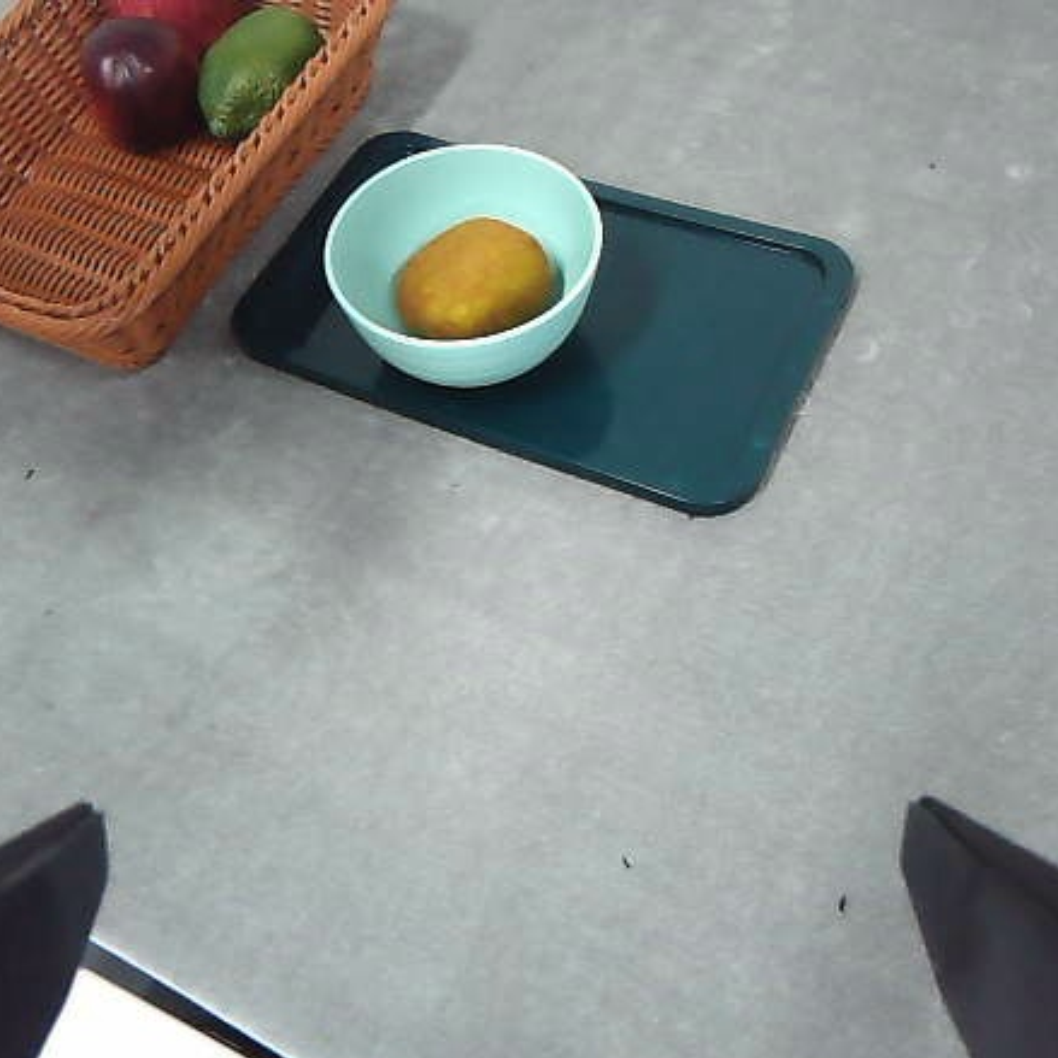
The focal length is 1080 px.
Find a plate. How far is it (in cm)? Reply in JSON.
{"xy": [702, 350], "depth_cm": 49.7}
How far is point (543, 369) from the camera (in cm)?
50.3
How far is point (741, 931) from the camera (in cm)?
37.2
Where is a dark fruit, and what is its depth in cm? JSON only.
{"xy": [140, 73], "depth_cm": 54.7}
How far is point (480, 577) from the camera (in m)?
0.453
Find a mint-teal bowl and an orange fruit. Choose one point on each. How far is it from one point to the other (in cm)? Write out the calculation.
Mint-teal bowl: pixel (377, 203), depth ~ 49.2 cm
Orange fruit: pixel (478, 275), depth ~ 47.2 cm
Offset across the image ~ 6.0 cm
Depth offset = 49.2 - 47.2 = 2.0 cm
Straight-line distance = sqrt(offset across the image**2 + depth offset**2) = sqrt(6.0**2 + 2.0**2) = 6.3 cm
